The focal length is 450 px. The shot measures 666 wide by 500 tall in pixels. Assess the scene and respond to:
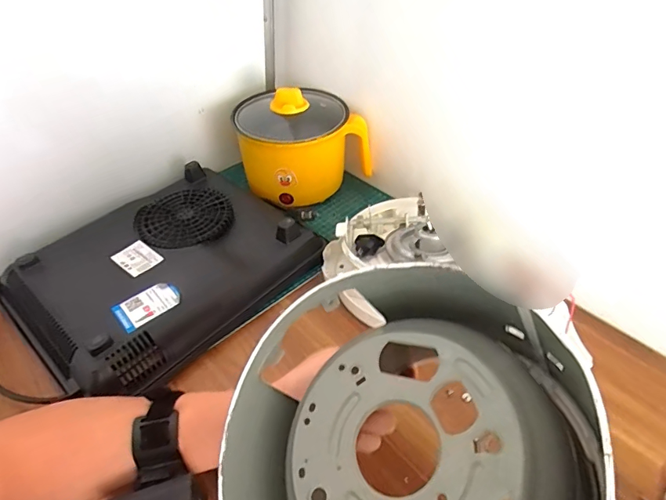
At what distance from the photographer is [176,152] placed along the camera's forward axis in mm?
622

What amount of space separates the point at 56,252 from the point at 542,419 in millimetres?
578

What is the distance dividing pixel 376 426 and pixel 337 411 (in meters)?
0.110

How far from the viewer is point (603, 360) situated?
19.70 inches

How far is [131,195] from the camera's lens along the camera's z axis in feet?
2.057

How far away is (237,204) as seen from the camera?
0.639 metres

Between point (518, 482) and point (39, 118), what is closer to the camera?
point (518, 482)

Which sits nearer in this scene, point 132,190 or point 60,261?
point 60,261

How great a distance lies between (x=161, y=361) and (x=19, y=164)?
0.243 m

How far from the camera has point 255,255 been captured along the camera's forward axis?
59.5 cm

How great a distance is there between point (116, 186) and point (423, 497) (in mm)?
522

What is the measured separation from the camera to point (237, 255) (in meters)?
0.585

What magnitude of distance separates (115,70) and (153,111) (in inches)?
4.99

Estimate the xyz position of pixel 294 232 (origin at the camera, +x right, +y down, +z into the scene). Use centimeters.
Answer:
(-4.9, -2.3, 57.8)

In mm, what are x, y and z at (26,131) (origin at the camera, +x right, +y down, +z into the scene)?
(-267, -103, 390)

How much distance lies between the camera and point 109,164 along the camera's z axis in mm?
526

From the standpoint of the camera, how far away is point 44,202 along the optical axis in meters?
0.524

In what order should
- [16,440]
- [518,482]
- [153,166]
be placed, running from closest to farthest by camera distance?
[518,482]
[16,440]
[153,166]

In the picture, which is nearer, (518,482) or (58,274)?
(518,482)

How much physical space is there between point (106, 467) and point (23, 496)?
59 millimetres

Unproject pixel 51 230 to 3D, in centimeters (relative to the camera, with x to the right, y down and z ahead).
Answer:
(-36.5, -2.6, 58.2)

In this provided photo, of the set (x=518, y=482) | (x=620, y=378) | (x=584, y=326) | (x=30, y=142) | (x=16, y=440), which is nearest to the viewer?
(x=518, y=482)

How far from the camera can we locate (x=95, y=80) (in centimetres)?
36.0
